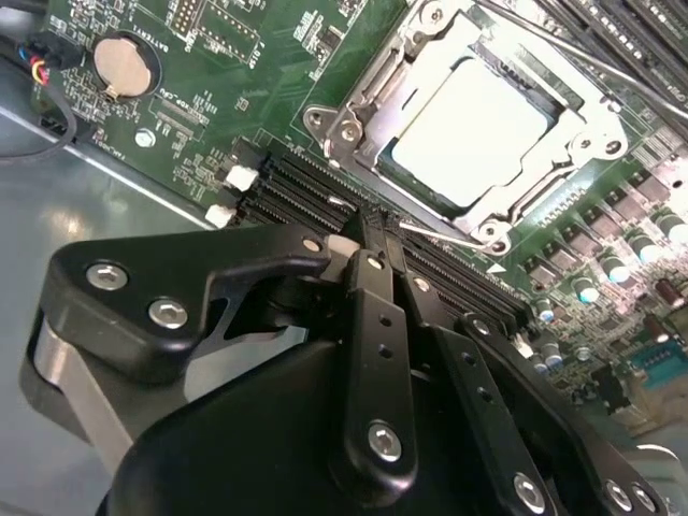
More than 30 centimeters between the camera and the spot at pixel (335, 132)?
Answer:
nope
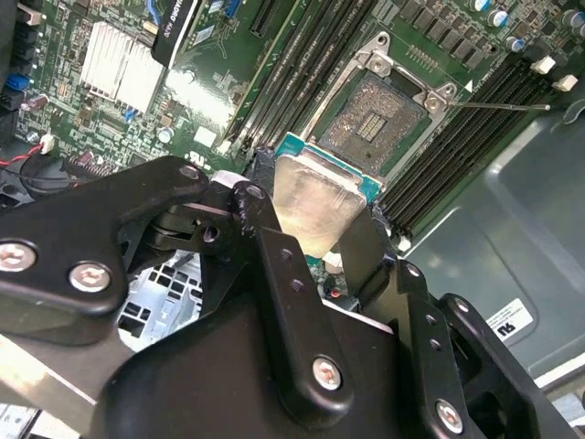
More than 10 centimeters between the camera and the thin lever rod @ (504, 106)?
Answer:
yep
